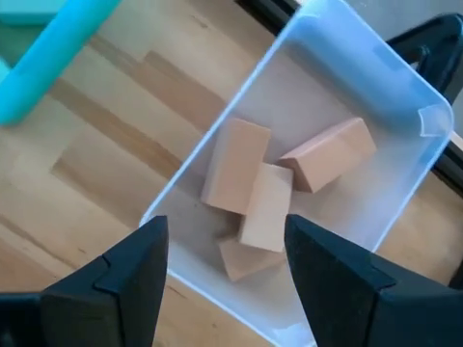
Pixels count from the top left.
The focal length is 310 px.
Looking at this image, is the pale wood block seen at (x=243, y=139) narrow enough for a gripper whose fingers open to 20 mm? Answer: No.
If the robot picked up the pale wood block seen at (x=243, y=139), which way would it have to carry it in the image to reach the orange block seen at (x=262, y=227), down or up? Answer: down
